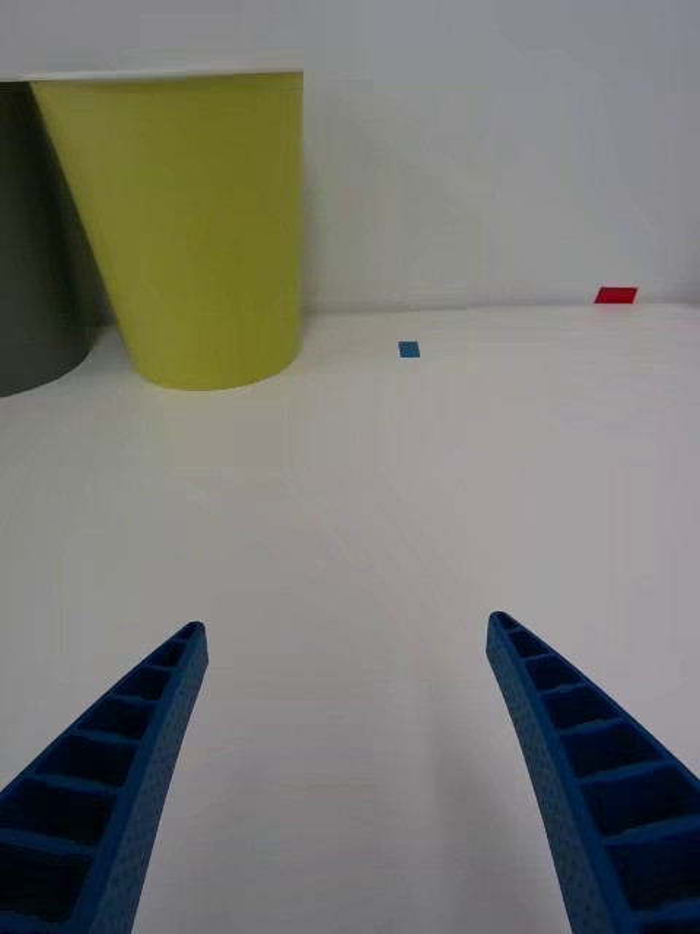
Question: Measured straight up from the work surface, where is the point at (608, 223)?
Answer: Around 0.090m.

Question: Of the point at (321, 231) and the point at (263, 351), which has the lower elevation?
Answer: The point at (263, 351).

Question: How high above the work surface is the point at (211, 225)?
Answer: Around 0.135m.

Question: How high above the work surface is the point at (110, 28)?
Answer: Around 0.260m.

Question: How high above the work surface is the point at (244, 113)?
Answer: Around 0.204m.

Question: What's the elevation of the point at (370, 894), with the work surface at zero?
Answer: Around 0.000m.

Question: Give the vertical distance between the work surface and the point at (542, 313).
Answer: Around 0.000m.

